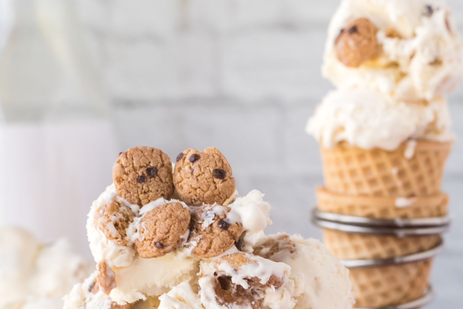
(1) Between the waffle cone at (385, 169) and the coiled wire stand at (401, 259), what's the distance?
Solution: About 0.043 m
(2) Camera-to-coiled wire stand at (401, 259) range?
Solution: About 0.576 m
(3) Checking: how far is point (234, 292) from my camera right now?
Solution: About 0.410 m
(4) Estimate the real-world distance between point (177, 243) and point (234, 292).
Solution: About 0.025 m
